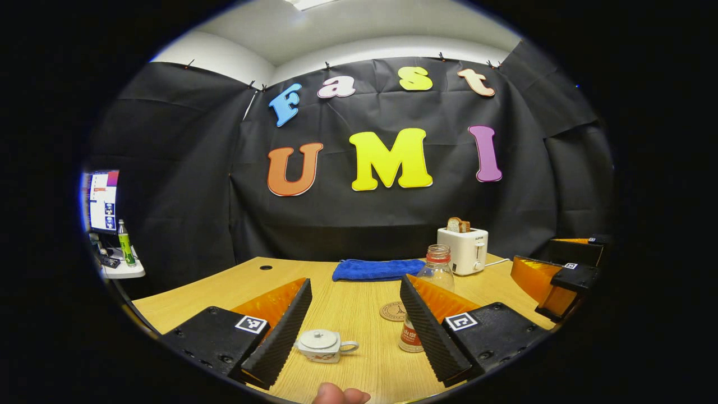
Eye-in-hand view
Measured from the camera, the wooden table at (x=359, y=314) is 32.7 cm away.
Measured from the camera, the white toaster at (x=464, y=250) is 44.8 cm away.
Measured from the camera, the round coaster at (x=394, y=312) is 32.2 cm away.
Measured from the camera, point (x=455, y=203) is 65.5 cm away.
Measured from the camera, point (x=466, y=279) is 42.5 cm away.
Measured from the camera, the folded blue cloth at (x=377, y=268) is 57.5 cm away.
